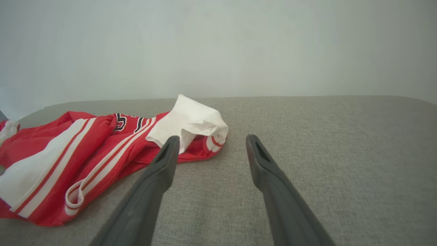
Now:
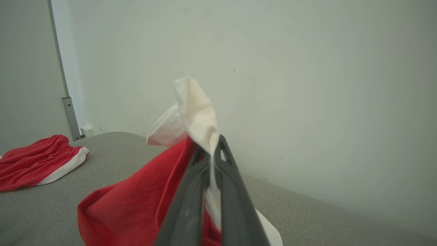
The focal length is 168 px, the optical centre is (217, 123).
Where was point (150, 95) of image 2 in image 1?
[74, 56]
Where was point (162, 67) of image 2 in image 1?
[72, 17]
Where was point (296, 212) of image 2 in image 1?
[241, 104]
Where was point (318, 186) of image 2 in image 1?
[265, 90]
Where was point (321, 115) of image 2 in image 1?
[249, 17]
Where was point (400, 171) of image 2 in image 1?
[326, 50]
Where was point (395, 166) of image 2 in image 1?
[321, 47]
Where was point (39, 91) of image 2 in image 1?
out of view
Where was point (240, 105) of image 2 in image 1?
[172, 32]
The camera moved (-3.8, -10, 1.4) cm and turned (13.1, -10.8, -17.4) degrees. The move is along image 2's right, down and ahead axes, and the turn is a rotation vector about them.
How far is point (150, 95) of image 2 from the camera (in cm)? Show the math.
Match in image 1: (74, 56)
Lens distortion: too large to triangulate
Estimated depth ≈ 68.2 cm
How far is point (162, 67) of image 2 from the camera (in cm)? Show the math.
Match in image 1: (72, 17)
Lens distortion: too large to triangulate
Estimated depth ≈ 61.8 cm
